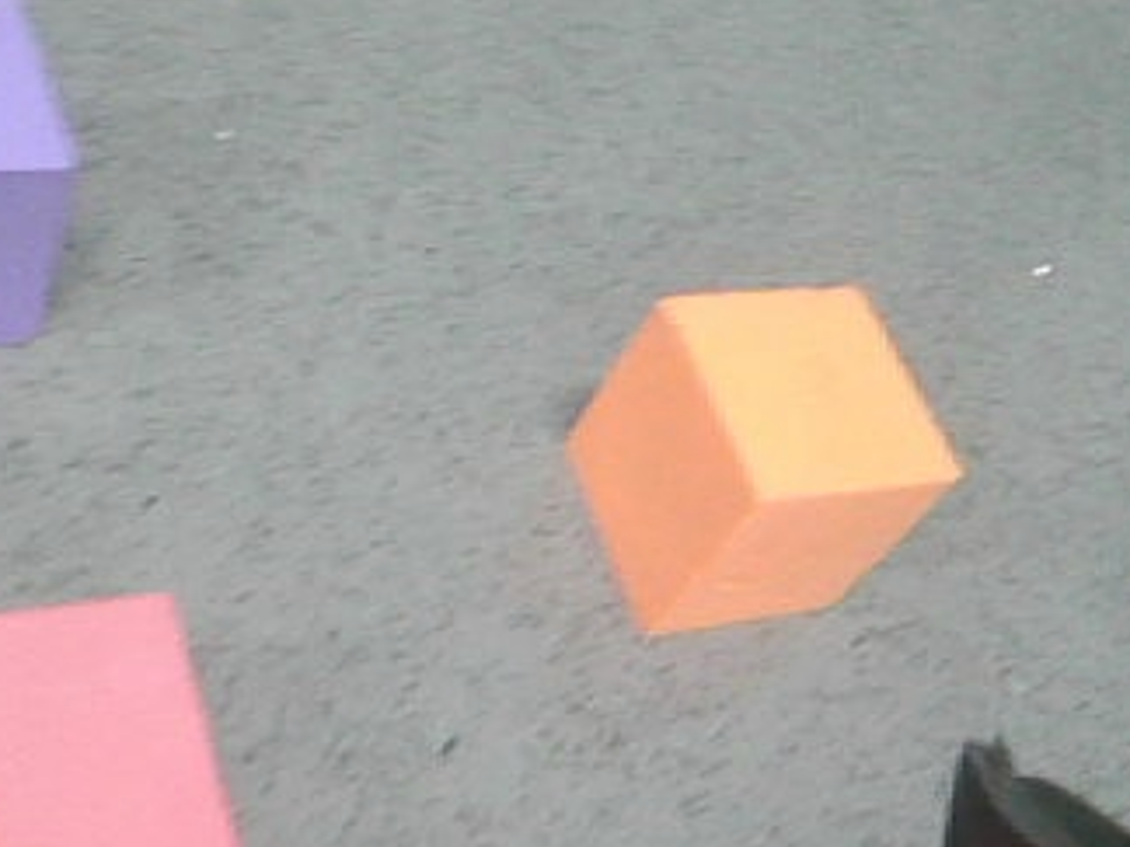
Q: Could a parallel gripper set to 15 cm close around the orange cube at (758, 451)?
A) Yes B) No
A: A) Yes
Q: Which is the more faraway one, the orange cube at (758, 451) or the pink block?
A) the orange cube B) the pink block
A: A) the orange cube
